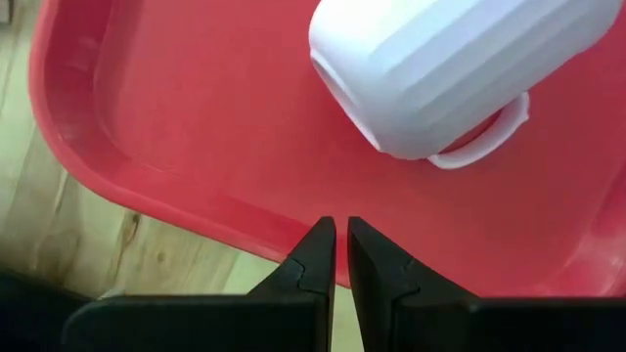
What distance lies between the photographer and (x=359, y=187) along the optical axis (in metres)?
0.200

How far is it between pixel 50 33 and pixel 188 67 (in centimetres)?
7.0

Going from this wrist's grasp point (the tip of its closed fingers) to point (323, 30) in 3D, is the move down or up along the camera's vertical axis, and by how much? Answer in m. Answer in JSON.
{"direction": "up", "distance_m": 0.077}

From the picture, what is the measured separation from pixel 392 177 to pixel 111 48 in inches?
7.32

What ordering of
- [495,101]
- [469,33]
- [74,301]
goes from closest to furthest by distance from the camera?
[469,33] < [495,101] < [74,301]

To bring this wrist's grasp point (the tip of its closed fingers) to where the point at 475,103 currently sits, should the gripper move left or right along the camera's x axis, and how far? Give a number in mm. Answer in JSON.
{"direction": "right", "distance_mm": 54}

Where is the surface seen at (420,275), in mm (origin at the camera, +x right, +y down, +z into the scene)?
(22, 20, 66)

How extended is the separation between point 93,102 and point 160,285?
124 mm

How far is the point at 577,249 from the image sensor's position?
0.199 meters

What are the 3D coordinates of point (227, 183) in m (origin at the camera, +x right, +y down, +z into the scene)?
(-0.055, 0.003, 0.199)

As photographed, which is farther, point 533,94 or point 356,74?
point 533,94

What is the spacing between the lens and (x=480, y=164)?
19.9cm

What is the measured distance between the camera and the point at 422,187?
0.658 feet

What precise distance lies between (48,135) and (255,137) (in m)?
0.115

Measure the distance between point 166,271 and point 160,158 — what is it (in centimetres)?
7.6

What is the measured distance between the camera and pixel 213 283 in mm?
212

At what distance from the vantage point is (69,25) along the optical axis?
172 mm

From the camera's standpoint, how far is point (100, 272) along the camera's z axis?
0.210 meters

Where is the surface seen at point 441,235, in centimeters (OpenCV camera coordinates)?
(8.2, 3.7, 20.5)

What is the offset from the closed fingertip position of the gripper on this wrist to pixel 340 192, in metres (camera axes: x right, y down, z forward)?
(0.006, -0.011, 0.091)

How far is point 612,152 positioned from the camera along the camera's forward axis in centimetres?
19.6

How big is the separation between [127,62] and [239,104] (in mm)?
70

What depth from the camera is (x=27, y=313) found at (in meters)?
0.201

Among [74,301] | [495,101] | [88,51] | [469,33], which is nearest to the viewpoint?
[469,33]

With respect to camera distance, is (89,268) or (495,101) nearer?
(495,101)

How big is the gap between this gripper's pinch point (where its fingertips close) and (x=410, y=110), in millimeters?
53

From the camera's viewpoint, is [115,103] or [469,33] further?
[115,103]
